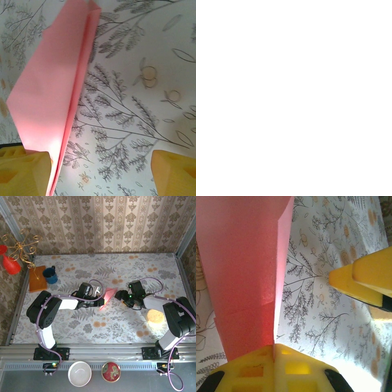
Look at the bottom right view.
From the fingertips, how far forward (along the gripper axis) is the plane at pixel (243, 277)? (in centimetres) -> 1.5cm
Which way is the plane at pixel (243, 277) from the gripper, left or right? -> left
